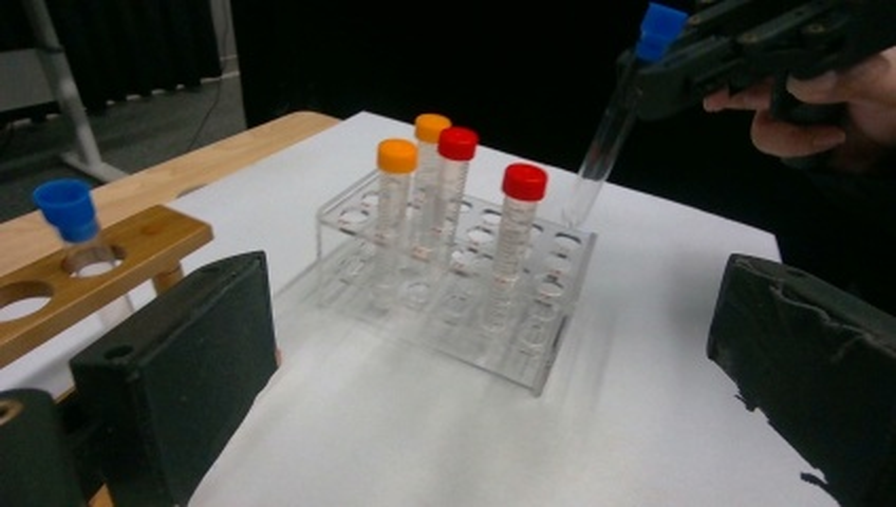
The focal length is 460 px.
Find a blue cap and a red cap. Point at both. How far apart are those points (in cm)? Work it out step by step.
Blue cap: pixel (64, 201), depth ≈ 16.4 cm
Red cap: pixel (525, 184), depth ≈ 21.2 cm
Gap in the image plane ≈ 17.5 cm
Depth gap = 21.2 - 16.4 = 4.8 cm
Total distance = √(gap in the image plane² + depth gap²) = √(17.5² + 4.8²) = 18.1 cm
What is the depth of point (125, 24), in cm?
181.8
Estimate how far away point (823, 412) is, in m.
0.07
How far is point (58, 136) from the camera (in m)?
1.67
